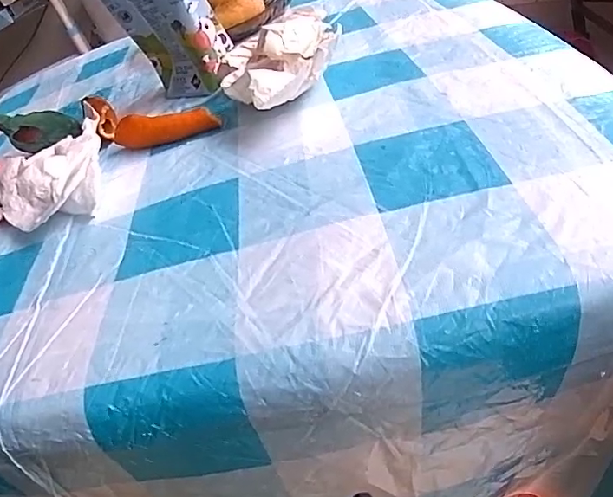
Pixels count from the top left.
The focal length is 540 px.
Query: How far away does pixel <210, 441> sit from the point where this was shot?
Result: 16.4 cm
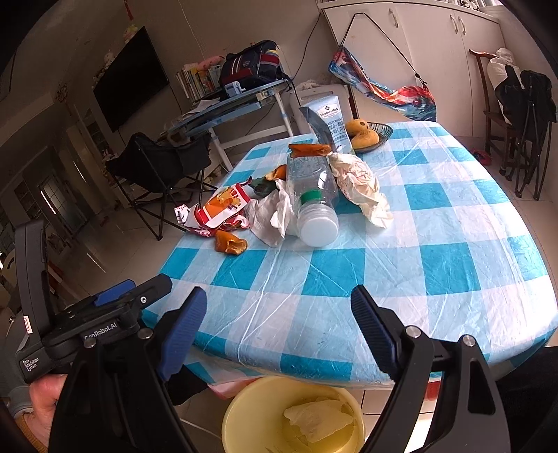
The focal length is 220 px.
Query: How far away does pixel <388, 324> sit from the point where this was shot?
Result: 7.5 cm
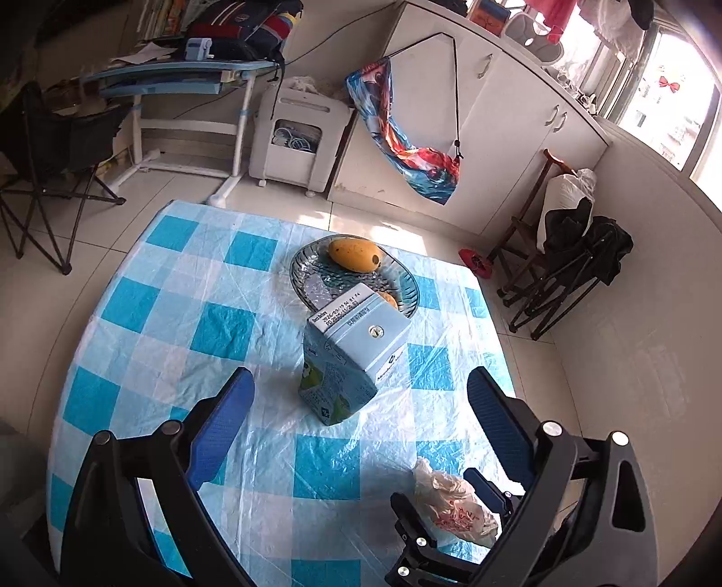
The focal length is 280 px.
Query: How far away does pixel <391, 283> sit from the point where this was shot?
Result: 34.1 cm
